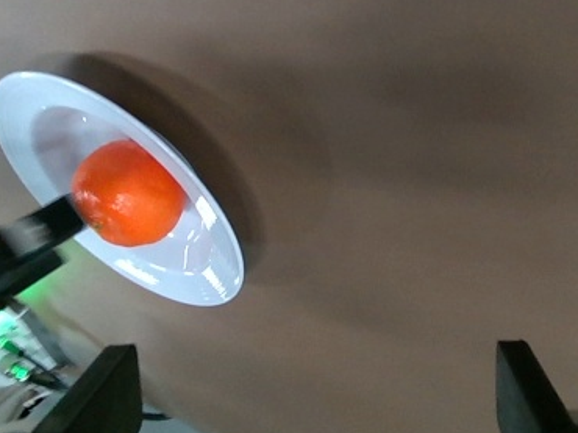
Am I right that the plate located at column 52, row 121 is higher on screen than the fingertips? Yes
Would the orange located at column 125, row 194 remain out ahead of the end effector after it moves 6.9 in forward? Yes
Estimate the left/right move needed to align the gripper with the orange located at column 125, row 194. 13.7 cm left
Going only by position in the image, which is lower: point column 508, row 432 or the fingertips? Point column 508, row 432
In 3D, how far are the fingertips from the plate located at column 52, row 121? ~33.8 cm
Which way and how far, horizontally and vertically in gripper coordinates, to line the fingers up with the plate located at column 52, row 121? 20.3 cm left and 3.6 cm up
